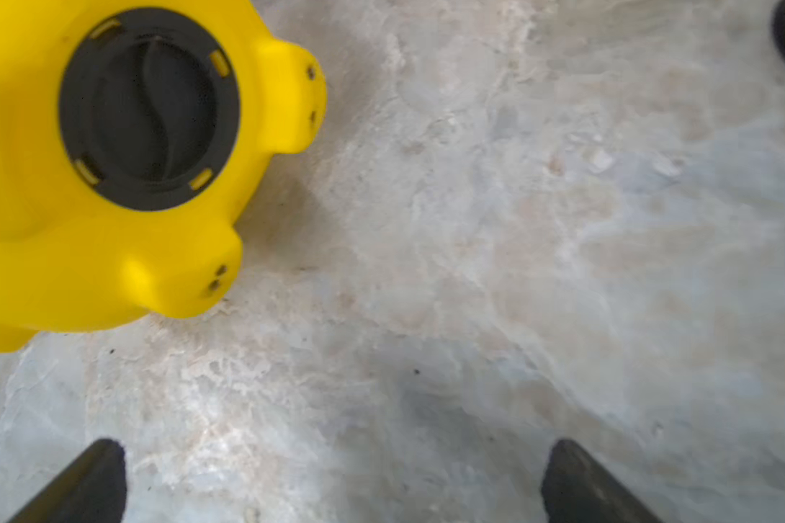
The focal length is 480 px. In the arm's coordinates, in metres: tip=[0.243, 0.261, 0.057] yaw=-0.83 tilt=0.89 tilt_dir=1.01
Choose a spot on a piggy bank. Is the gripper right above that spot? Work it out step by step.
Piggy bank: pixel (60, 96)
Where the gripper would land: (394, 447)
Offset right in the image ≈ -0.049 m
Offset up in the image ≈ 0.065 m
Image right, in the arm's axes = (cos(yaw), sin(yaw)) = (cos(-0.83), sin(-0.83)) = (0.675, -0.738)
Image up, in the arm's axes = (-sin(yaw), cos(yaw)) = (0.738, 0.675)
Move = offset right · image right + offset up · image up = -0.049 · (0.675, -0.738) + 0.065 · (0.738, 0.675) = (0.015, 0.080) m
Target = tip + move = (0.243, 0.261) + (0.015, 0.080) = (0.258, 0.341) m
Length of the move = √(0.015² + 0.080²) = 0.081 m
Lined up (within 0.02 m)? 0.081 ≥ 0.02, so no
